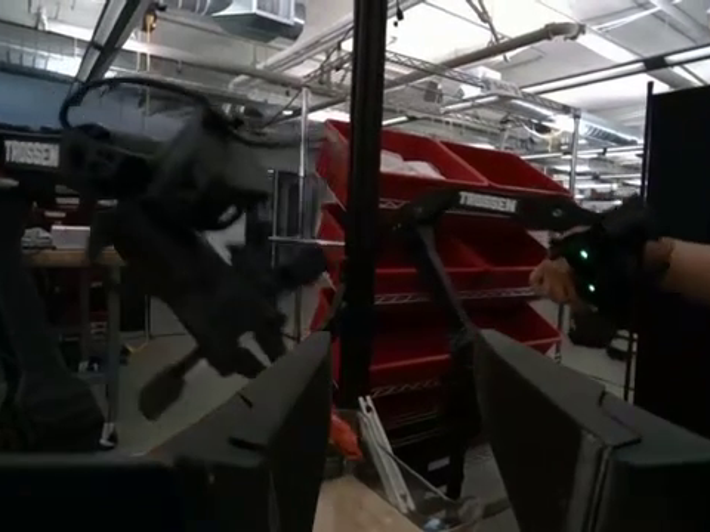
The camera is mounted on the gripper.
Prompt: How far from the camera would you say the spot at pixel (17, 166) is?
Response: ~17.9 inches

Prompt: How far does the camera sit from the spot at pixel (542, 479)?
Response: ~2.9 inches

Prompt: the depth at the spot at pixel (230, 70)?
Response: ~175.1 inches

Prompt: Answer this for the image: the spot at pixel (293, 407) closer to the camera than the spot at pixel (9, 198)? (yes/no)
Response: yes

